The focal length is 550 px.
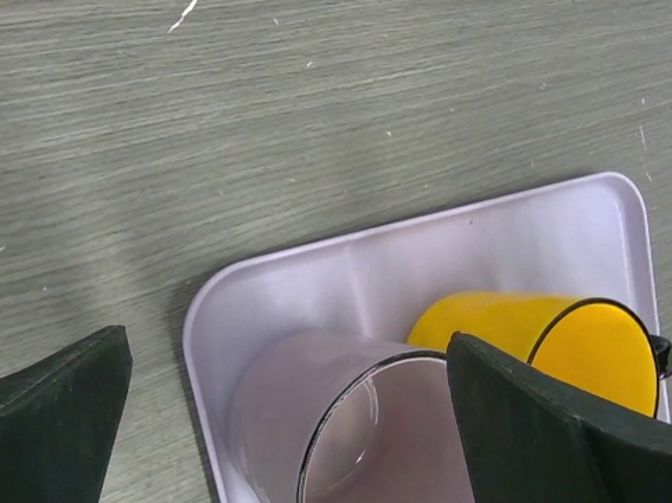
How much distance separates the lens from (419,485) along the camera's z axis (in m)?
0.23

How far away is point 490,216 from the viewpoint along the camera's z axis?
31.9 cm

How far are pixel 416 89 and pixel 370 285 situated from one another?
4.22 inches

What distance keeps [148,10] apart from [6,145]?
0.08 metres

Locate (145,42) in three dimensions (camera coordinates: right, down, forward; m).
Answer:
(-0.081, -0.088, 0.229)

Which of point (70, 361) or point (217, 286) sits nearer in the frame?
point (70, 361)

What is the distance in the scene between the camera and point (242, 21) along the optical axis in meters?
0.25

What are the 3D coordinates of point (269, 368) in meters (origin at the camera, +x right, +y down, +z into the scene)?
(-0.028, 0.050, 0.227)

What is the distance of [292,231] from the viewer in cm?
26.1

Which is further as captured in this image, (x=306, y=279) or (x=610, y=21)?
(x=610, y=21)

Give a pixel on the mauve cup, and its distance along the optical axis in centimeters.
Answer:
(365,471), 25.8 centimeters

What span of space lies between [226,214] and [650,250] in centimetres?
28.9

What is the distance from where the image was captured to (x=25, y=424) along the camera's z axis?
86mm

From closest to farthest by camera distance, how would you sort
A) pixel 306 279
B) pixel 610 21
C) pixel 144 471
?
pixel 144 471
pixel 306 279
pixel 610 21

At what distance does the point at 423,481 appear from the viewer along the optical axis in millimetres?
228

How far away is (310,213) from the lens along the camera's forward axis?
10.47 inches

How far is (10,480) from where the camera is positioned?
0.267 ft

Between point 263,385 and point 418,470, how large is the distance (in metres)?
0.08
